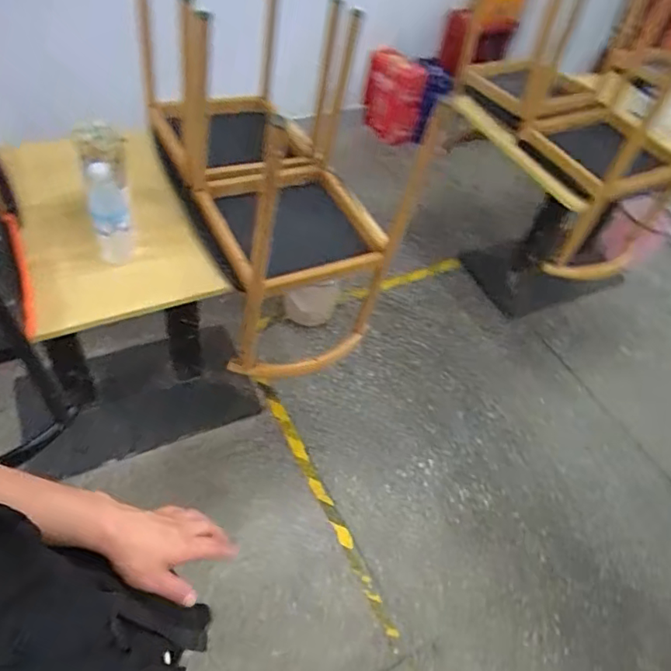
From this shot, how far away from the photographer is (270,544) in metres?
1.46

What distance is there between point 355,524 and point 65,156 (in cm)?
117.9

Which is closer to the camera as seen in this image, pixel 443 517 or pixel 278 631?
pixel 278 631

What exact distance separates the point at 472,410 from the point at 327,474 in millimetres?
552

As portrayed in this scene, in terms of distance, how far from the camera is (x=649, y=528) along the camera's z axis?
5.343 feet

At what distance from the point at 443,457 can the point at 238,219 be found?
3.306 ft

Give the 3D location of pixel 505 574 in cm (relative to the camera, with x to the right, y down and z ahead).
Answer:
(47.7, 66.8, 150.5)

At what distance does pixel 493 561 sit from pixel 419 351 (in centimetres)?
72.9

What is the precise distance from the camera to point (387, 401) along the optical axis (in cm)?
180.2

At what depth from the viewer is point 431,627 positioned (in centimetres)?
139.4

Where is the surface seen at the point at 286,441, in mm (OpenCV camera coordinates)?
(-150, 323, 1641)

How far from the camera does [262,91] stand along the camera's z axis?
4.576 feet

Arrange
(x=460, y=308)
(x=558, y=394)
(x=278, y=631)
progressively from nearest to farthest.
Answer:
(x=278, y=631)
(x=558, y=394)
(x=460, y=308)

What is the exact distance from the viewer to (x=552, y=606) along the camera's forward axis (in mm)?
1459

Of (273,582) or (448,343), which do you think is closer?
(273,582)

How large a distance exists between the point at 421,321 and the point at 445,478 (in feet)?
2.00

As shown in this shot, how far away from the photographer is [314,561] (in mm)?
1444

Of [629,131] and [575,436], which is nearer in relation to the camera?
[629,131]

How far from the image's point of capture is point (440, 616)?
1.41m

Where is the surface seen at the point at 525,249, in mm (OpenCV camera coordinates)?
(765, -346, 2167)

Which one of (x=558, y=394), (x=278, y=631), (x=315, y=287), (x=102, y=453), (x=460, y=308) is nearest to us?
(x=278, y=631)

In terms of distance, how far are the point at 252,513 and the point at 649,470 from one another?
1315mm

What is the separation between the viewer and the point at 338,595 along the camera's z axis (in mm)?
1401
